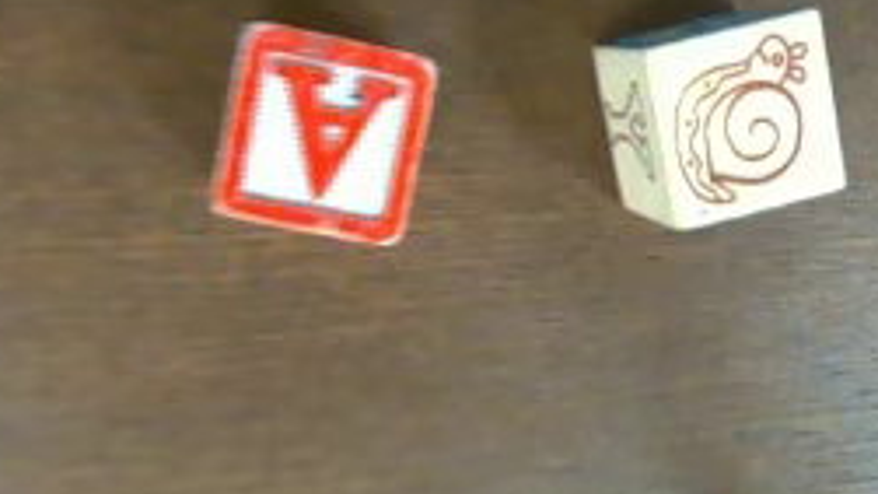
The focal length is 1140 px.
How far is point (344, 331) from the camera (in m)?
0.213
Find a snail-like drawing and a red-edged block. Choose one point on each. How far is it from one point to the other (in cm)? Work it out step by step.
Snail-like drawing: at (732, 110), depth ≈ 18.2 cm
Red-edged block: at (330, 110), depth ≈ 17.4 cm
Difference across the image ≈ 6.4 cm
Depth difference = 18.2 - 17.4 = 0.8 cm
Distance = √(difference across the image² + depth difference²) = √(6.4² + 0.8²) = 6.4 cm
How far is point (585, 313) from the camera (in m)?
0.218
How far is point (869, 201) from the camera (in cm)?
22.1
